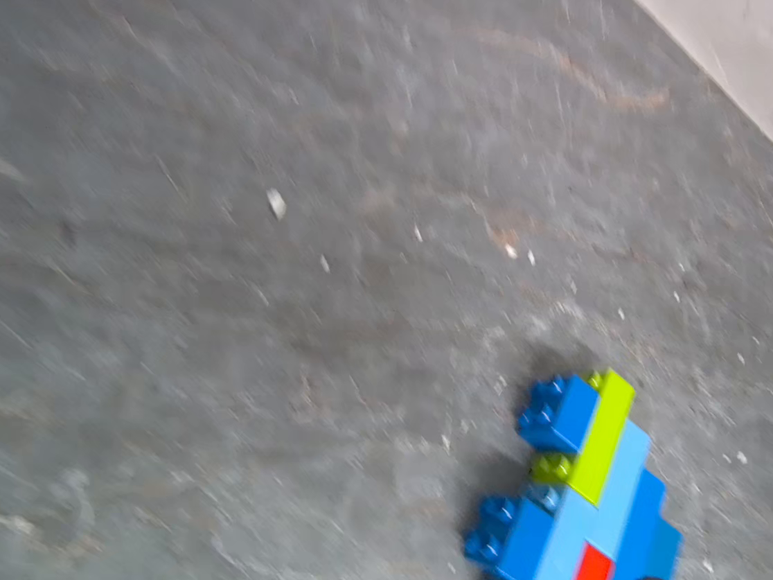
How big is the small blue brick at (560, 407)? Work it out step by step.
True size ≈ 3.9 cm
Edge pixels: (543, 452), (572, 376)
Apparent size = √((572 - 543)² + (452 - 376)²) = 81 px
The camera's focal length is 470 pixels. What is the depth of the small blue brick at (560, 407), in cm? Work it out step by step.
Depth = focal length · true size / apparent size = 470 · 3.9 / 81 = 22.6 cm
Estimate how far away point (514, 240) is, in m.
0.27
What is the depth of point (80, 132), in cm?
18.8
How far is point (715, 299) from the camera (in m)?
0.35
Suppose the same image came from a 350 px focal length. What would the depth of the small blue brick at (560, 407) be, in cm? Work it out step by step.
Depth = focal length · true size / apparent size = 350 · 3.9 / 81 = 16.9 cm
